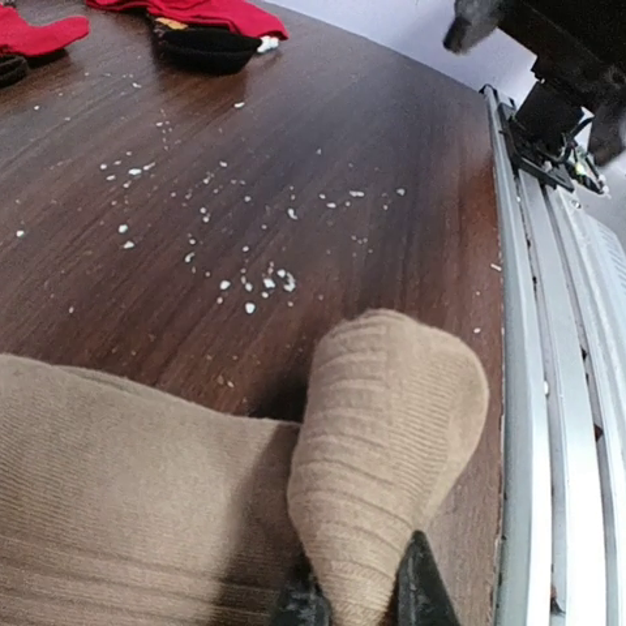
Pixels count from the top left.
1. Are my fingertips within 8 inches of the red sock at (238, 16)? (yes/no)
no
2. How big a vertical shift, in the gripper's own frame, aims the gripper at the plain tan ribbed fabric sock at (95, 498)? Use inches.
Jog 0.7 inches up.
3. teleop check: sideways distance from claw to the plain tan ribbed fabric sock at (95, 498)? Use inches.
My estimate is 2.3 inches left.
